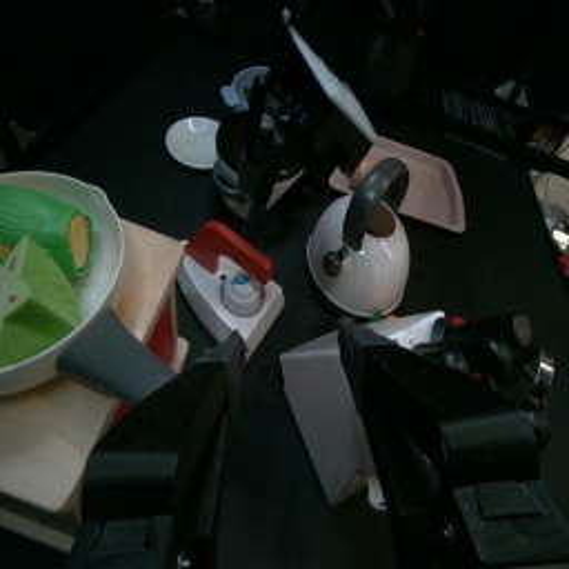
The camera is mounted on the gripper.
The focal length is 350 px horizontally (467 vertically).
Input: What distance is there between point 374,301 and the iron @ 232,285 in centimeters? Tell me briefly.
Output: ~16 cm
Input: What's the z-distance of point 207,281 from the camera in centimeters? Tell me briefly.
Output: Looks like 37 cm.
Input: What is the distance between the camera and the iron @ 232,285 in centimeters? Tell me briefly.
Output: 35 cm or so.
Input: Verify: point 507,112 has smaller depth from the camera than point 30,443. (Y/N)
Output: N
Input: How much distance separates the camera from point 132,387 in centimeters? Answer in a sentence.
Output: It's roughly 19 cm from the lens.
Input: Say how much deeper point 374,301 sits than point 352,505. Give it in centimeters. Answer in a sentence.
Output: That's about 8 cm.
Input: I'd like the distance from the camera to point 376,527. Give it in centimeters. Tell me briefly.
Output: About 31 cm from the camera.
